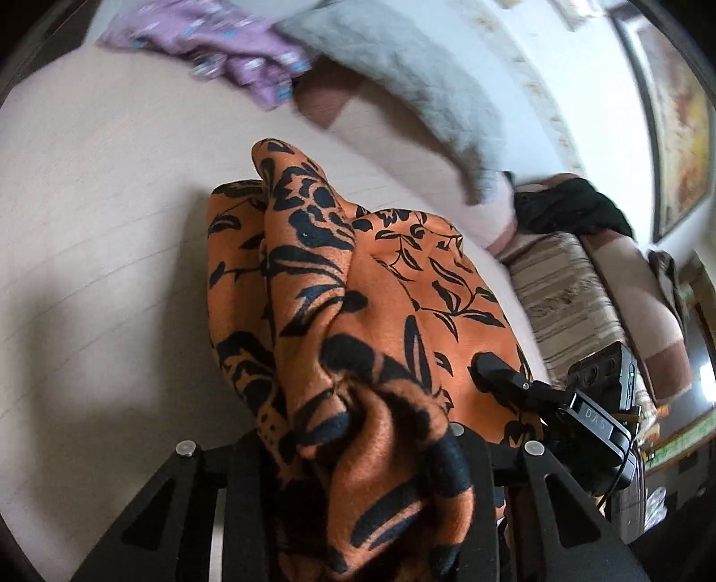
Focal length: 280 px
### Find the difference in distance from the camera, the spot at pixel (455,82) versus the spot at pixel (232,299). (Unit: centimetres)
29.4 centimeters

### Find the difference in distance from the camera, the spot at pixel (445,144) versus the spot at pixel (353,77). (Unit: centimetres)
10.7 centimeters

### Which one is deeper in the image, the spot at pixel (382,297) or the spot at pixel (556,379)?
the spot at pixel (556,379)

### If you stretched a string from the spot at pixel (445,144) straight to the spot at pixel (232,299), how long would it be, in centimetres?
56.9 centimeters

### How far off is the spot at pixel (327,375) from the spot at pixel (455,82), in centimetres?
61.5 centimeters

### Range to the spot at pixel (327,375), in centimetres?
6.9 centimeters

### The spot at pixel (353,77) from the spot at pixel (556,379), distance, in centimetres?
92.4 centimeters

